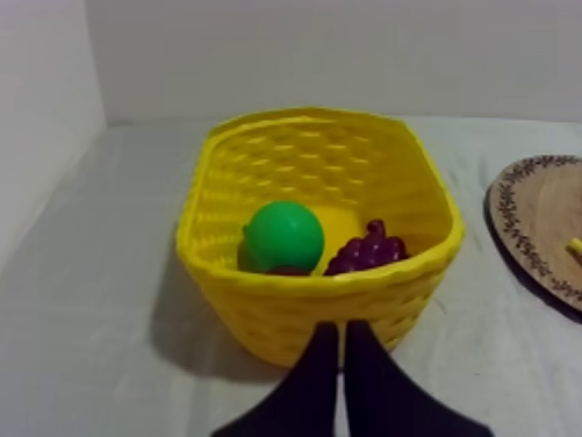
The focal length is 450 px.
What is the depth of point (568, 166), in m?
0.550
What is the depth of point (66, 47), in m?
0.510
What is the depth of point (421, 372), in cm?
32.3
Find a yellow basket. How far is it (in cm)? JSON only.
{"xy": [340, 162], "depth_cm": 45.2}
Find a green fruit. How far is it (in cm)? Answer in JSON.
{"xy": [284, 231], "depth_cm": 36.5}
